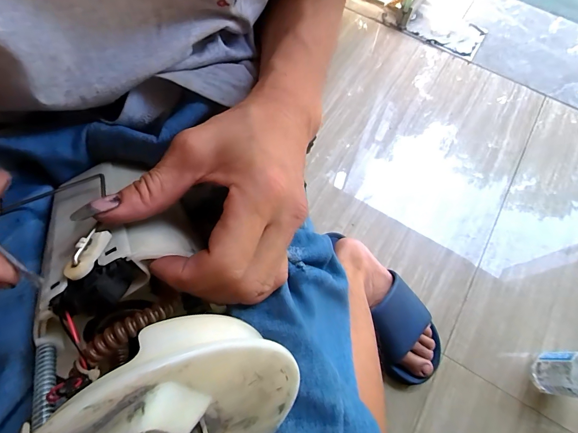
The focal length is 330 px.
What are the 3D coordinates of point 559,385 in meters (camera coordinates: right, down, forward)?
(0.385, 0.241, 0.464)

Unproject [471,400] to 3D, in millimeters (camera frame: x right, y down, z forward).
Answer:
(287, 289, 514)

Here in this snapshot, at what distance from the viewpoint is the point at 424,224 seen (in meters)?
0.634

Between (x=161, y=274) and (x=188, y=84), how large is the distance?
0.142 metres

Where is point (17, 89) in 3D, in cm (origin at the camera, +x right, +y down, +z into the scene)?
(-16.6, -7.8, 20.5)

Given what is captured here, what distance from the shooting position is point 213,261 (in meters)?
0.152

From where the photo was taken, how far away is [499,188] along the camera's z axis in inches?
26.64

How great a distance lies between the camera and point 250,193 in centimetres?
16.0

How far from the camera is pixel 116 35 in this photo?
218 mm

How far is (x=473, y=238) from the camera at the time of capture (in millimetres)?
619

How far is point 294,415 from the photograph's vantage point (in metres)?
0.193

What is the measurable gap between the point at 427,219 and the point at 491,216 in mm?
130

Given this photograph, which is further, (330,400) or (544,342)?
(544,342)

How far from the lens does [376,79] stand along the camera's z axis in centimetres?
80.3

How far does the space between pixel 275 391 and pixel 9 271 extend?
12.9cm

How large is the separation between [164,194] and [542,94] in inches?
35.59

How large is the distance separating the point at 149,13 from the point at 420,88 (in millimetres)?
712

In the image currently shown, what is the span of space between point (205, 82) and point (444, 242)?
53.8 cm

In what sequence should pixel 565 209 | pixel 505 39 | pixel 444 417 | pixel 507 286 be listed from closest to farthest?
pixel 444 417 → pixel 507 286 → pixel 565 209 → pixel 505 39

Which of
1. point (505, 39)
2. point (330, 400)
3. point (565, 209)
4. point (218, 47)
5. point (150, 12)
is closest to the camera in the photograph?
point (330, 400)

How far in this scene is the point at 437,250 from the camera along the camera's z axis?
612mm

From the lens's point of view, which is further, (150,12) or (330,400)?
(150,12)
